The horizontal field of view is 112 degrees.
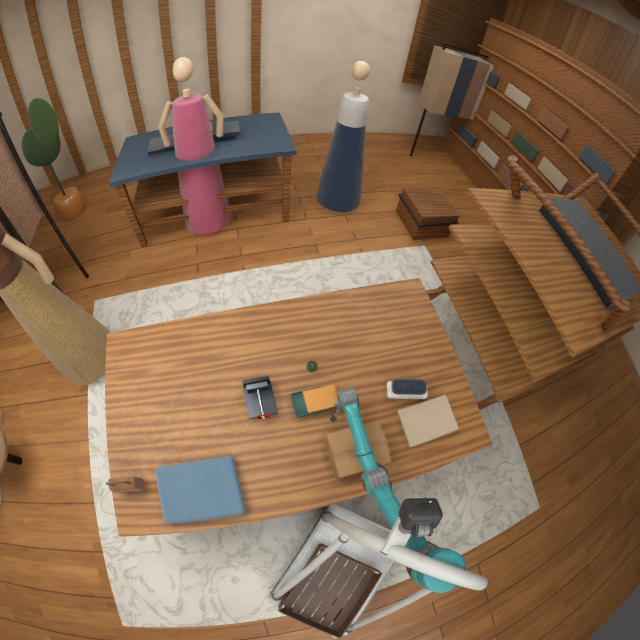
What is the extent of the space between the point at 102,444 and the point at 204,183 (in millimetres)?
2409

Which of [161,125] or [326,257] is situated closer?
[161,125]

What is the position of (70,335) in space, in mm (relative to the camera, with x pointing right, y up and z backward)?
(-1792, -111, -1873)

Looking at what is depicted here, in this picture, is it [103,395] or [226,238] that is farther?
[226,238]

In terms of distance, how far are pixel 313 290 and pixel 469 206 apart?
8.672 feet

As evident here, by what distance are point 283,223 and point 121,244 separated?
182.8cm

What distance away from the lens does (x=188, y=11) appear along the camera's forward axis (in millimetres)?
2395

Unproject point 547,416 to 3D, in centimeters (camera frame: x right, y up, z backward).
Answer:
(218.0, -92.5, -251.3)

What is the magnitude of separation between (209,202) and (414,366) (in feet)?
7.781

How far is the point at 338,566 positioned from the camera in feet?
5.332

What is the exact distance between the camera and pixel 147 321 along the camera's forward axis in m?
2.633

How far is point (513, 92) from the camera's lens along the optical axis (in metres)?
2.884

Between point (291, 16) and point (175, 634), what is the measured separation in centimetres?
621.6

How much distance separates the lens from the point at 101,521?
68.49 inches

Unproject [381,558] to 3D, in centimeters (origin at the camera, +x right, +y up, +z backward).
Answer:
(39.3, -152.2, -167.7)

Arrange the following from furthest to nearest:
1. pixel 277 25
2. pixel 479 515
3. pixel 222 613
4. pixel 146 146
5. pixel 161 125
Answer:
pixel 277 25 > pixel 146 146 > pixel 161 125 > pixel 479 515 > pixel 222 613

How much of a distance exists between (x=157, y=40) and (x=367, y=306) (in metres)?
4.054

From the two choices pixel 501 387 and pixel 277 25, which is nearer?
pixel 501 387

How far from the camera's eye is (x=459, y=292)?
2.383 m

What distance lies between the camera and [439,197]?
3382mm

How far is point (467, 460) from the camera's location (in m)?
2.273

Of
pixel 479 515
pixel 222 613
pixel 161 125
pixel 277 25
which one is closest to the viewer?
pixel 222 613

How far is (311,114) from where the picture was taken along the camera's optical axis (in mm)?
4213
